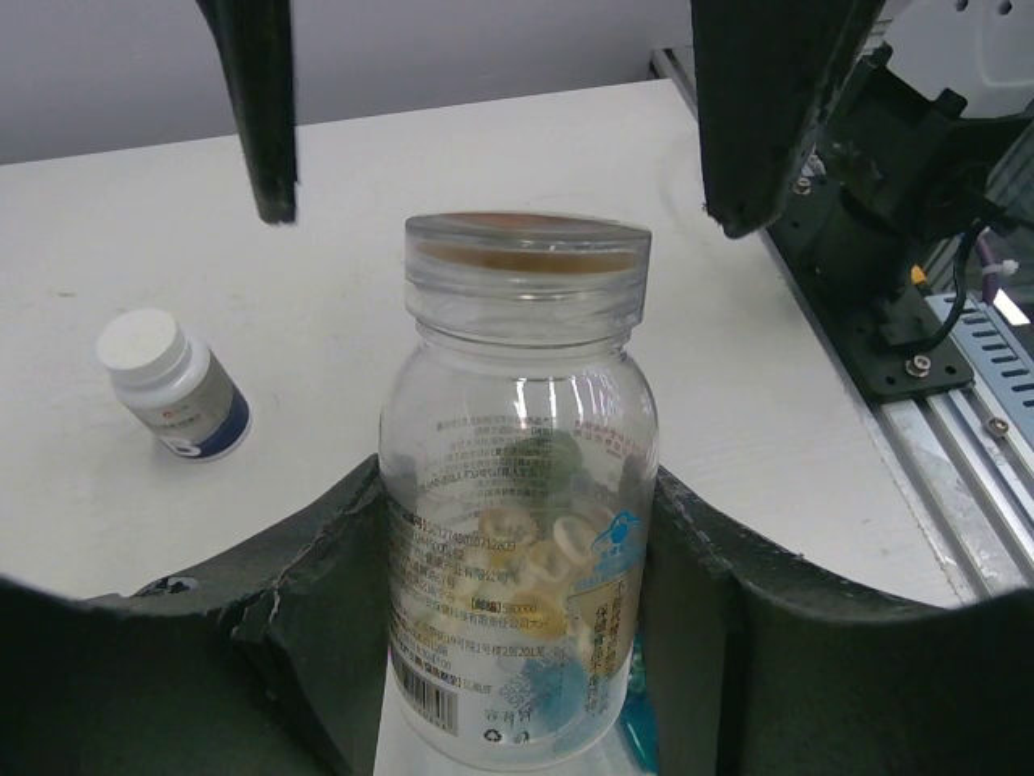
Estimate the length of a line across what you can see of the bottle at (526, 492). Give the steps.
Physical span: about 4.6 cm
Opposite edges: (388, 492), (651, 492)
Span in the image = 651 - 388 = 263 px
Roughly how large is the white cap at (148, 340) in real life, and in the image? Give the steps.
Physical span: about 3.8 cm
Opposite edges: (107, 368), (177, 322)
Span in the image = sqrt((177 - 107)^2 + (368 - 322)^2) = 84 px
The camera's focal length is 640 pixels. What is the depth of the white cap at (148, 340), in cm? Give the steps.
Depth = focal length * physical span / span in the image = 640 * 3.8 / 84 = 29.0 cm
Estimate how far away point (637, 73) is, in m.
0.623
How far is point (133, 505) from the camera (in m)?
0.354
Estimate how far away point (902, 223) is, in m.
0.337
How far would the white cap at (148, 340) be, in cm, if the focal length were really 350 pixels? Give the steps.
Depth = focal length * physical span / span in the image = 350 * 3.8 / 84 = 15.8 cm
